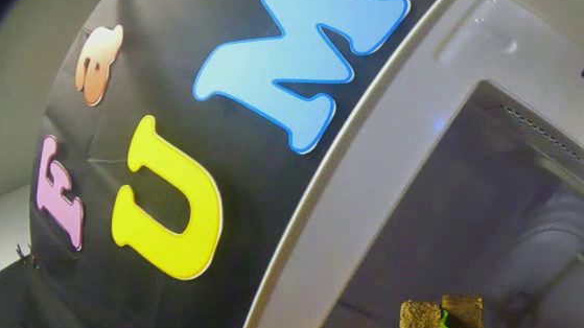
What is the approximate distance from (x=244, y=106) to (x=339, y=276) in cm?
54.3

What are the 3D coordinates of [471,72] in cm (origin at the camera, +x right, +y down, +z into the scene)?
(5.5, -3.7, 9.8)

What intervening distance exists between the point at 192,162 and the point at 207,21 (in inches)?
12.97

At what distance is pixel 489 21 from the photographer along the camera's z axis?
9.4cm

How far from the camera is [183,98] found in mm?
678

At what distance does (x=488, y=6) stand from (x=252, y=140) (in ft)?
1.792

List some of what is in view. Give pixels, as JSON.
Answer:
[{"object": "glass turntable", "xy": [575, 273]}]

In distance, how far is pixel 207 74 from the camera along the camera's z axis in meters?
0.649

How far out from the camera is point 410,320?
0.353 ft

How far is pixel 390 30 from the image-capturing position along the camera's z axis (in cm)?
52.4

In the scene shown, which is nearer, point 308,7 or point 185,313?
point 308,7

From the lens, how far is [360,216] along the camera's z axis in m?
0.113

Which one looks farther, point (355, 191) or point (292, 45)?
point (292, 45)

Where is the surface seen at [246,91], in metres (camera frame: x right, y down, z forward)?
(-0.094, -0.151, 0.620)

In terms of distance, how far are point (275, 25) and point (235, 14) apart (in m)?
0.109

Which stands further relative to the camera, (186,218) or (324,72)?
(186,218)

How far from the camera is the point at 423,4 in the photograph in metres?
0.501

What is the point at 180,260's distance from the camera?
2.293 feet
